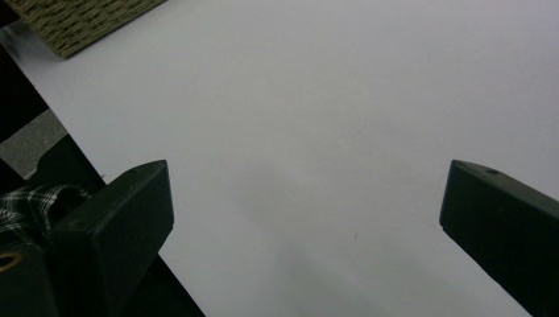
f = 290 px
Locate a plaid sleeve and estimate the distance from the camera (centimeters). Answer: (33, 201), 29.3 centimeters
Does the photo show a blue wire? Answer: No.
